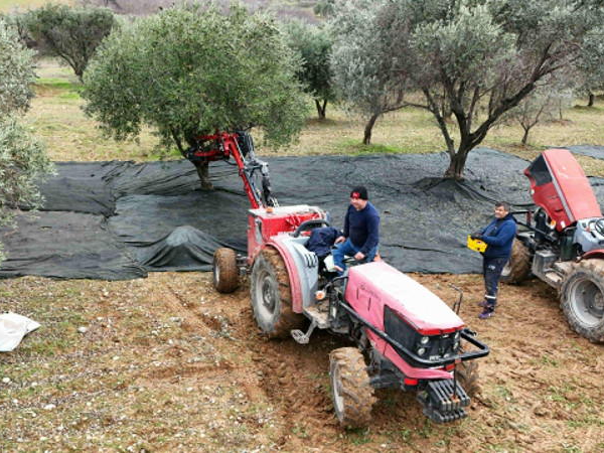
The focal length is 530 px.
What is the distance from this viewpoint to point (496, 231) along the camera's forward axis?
717cm

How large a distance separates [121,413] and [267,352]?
1.83 meters

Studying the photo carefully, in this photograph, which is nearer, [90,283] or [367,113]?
[90,283]

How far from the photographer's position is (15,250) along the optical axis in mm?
8616

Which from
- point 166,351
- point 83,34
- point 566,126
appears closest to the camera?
point 166,351

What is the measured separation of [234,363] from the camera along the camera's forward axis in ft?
19.6

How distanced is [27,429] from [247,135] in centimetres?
621

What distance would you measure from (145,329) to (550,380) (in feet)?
15.9

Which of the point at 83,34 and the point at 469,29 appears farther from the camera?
the point at 83,34

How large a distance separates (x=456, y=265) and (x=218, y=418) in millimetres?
5536

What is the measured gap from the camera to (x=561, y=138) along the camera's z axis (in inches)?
824

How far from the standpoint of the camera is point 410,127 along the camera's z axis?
22981 millimetres

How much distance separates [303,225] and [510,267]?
388cm

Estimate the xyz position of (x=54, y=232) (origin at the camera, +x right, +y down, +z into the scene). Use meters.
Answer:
(-4.44, 0.10, 9.45)

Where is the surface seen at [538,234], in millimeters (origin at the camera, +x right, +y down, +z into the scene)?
(3754, 120, 8481)

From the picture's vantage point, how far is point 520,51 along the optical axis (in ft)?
38.6

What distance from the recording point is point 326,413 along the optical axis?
517 cm

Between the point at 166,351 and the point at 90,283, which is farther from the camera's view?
the point at 90,283

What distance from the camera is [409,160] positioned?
1600 cm

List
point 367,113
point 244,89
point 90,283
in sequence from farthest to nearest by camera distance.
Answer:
point 367,113
point 244,89
point 90,283

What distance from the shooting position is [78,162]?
14.3 metres

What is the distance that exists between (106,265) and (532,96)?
12411mm

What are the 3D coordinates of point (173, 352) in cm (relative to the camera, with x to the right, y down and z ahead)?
(-150, 147, 615)
